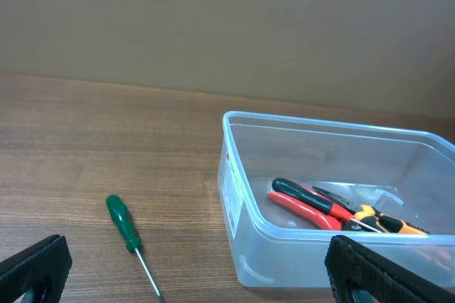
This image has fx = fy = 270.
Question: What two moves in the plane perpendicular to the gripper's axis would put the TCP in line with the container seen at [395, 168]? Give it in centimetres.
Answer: 28.8 right and 12.6 down

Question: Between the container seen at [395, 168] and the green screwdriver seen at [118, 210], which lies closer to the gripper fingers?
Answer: green screwdriver

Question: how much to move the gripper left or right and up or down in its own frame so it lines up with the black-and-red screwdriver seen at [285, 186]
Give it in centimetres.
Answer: 10.9 right and 12.2 down

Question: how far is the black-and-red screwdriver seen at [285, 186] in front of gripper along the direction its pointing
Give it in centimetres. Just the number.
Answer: 22.7

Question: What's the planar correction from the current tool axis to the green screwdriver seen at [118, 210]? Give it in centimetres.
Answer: 8.7 left and 11.2 down

